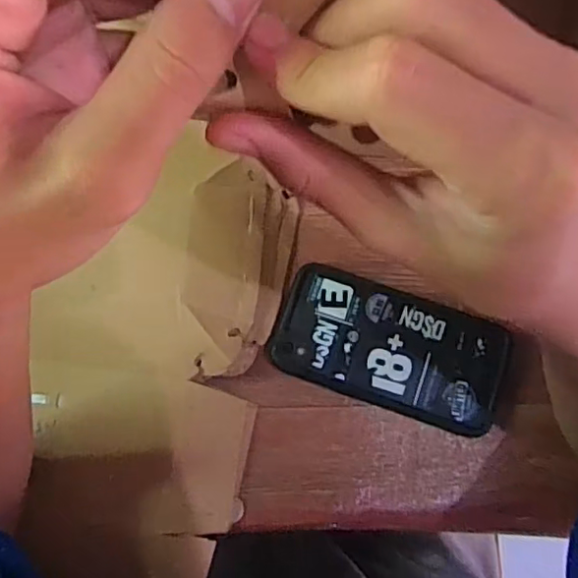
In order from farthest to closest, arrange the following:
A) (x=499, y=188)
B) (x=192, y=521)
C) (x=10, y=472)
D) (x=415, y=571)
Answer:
(x=415, y=571) > (x=192, y=521) > (x=10, y=472) > (x=499, y=188)

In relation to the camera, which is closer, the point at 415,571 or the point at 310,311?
the point at 310,311

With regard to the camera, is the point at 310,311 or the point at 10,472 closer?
the point at 10,472

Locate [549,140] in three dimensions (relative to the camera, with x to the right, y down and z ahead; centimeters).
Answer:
(5.1, -2.9, 11.8)

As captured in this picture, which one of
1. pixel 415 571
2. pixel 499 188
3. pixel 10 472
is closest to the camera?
pixel 499 188

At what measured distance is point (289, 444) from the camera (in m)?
0.381

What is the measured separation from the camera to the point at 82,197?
13.0cm

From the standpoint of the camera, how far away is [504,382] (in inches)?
15.25

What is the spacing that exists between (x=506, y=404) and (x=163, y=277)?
0.233 m

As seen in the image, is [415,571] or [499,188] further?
[415,571]

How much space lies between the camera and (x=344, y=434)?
38.1 cm

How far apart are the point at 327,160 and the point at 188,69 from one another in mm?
45

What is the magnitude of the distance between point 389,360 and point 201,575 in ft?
0.573

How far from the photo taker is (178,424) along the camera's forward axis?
0.363m

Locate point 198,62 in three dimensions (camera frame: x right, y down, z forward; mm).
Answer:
(-19, -48, 127)

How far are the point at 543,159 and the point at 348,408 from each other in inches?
11.14

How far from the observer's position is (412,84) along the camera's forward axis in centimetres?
11.6

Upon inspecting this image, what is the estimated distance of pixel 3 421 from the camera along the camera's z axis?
257mm

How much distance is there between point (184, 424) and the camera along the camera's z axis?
364 millimetres

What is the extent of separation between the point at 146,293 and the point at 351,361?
135 millimetres

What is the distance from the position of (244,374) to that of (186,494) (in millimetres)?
80

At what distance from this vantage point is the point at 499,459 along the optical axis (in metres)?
0.382

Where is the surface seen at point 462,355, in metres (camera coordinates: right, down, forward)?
(0.111, 0.043, 0.386)
